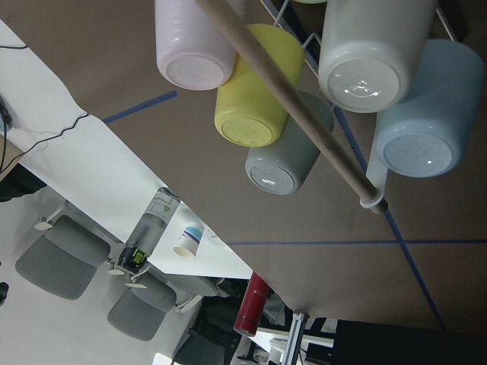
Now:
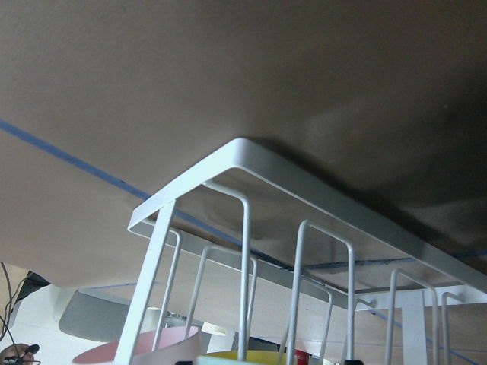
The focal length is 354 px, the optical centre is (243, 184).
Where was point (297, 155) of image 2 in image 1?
out of view
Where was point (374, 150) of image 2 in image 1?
out of view
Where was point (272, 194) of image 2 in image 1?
out of view
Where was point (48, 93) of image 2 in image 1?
out of view
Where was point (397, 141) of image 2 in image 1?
out of view
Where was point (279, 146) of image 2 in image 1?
out of view
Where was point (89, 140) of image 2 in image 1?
out of view
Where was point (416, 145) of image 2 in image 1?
out of view
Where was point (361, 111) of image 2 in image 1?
out of view
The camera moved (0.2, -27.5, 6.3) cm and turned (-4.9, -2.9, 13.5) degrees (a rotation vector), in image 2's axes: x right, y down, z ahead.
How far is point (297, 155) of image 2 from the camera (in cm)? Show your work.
Same point in image 1: out of view, so can't triangulate
Estimated depth ≈ 15.4 cm
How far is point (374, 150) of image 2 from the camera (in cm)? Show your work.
Same point in image 1: out of view, so can't triangulate
Estimated depth ≈ 14.3 cm
